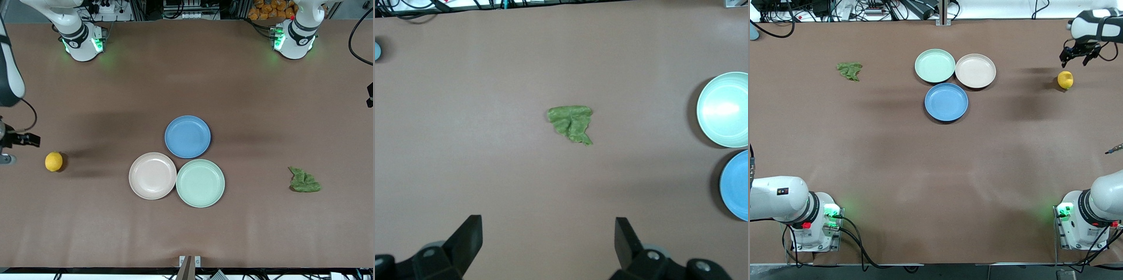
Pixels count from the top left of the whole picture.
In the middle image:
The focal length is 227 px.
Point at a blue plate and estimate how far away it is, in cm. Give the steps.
Pixel: (735, 185)
Opposite edges: (733, 157), (733, 214)
Size in pixels = 214 - 157 = 57 px
True size: about 15.1 cm
Distance = focal length * true size / size in pixels = 227 * 15.1 / 57 = 60.1 cm
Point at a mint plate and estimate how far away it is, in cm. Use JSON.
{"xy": [724, 110], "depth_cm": 60.5}
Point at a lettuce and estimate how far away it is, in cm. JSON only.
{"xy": [571, 122], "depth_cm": 61.3}
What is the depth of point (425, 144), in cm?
62.8
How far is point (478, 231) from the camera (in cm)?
14.5
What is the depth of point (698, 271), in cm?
9.3
